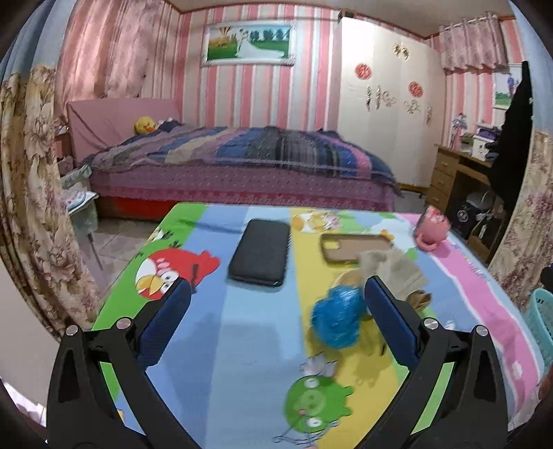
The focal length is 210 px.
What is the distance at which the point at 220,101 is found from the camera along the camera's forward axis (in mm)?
2612

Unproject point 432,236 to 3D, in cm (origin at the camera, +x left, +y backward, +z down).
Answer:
(-32.7, -36.1, 3.5)

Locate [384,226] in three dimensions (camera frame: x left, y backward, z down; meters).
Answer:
(-0.242, -0.437, 0.015)

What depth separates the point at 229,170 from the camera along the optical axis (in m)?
1.075

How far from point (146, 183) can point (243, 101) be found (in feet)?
6.888

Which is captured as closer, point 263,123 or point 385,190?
point 385,190

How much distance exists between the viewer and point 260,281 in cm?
27.5

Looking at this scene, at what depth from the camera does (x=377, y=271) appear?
204 mm

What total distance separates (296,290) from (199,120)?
3.128 metres

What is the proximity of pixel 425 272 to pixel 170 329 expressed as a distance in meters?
0.386

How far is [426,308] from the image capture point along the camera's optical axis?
232mm

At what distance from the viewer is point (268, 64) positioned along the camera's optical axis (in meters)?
2.356

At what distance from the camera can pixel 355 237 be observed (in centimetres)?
38.5

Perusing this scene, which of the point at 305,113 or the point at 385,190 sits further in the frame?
the point at 305,113

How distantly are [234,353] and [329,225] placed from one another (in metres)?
0.306

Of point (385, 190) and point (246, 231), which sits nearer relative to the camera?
point (246, 231)

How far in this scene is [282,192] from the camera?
111.5 cm

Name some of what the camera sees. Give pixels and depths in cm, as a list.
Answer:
- blue crumpled wrapper [337, 319]: 17.7 cm
